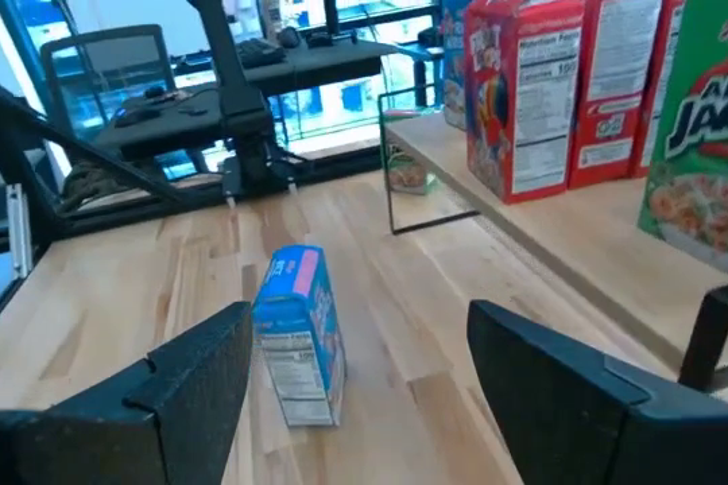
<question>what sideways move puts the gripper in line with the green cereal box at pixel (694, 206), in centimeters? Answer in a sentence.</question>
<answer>In the left-right direction, the green cereal box at pixel (694, 206) is displaced from the claw by 17 centimeters to the right.</answer>
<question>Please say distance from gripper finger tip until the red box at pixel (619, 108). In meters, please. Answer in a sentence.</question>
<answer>The straight-line distance between the gripper tips and the red box at pixel (619, 108) is 0.26 meters.</answer>
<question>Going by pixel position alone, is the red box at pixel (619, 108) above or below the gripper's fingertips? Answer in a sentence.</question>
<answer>The red box at pixel (619, 108) appears above the gripper's fingertips in the image.</answer>
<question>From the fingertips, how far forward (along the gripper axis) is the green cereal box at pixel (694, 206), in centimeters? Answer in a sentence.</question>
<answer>The forward distance from the fingertips along the approach axis to the green cereal box at pixel (694, 206) is 11 centimeters.</answer>
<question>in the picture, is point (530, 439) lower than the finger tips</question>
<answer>Yes.</answer>
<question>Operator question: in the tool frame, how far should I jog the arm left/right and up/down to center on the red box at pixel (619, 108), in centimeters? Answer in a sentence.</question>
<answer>The in-plane displacement from the gripper axis to the red box at pixel (619, 108) amounts to 18 centimeters to the right and 4 centimeters up.</answer>
